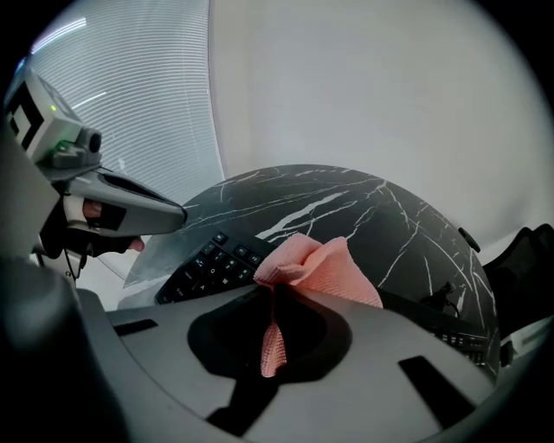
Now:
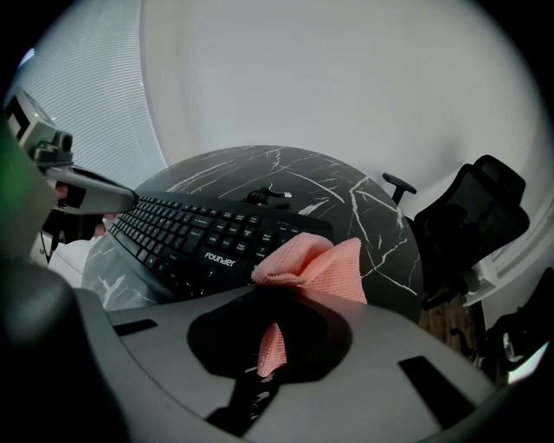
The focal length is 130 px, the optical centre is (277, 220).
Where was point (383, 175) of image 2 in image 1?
[459, 229]
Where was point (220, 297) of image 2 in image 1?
on the gripper
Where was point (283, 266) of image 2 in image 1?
moved
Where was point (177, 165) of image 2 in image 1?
[258, 175]
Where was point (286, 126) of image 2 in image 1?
[375, 151]
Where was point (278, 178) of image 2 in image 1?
[424, 247]
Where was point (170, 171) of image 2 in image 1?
[252, 183]
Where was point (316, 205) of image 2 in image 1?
[461, 296]
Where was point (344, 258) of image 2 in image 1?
moved
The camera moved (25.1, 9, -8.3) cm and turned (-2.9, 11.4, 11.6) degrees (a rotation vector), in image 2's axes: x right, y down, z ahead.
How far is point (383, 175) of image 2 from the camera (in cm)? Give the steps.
Match in image 1: (459, 229)
Lens distortion: too large to triangulate
Estimated depth ≈ 54.4 cm
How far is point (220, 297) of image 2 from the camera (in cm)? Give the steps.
Match in image 1: it moves with the camera, so can't triangulate
Estimated depth ≈ 7.2 cm
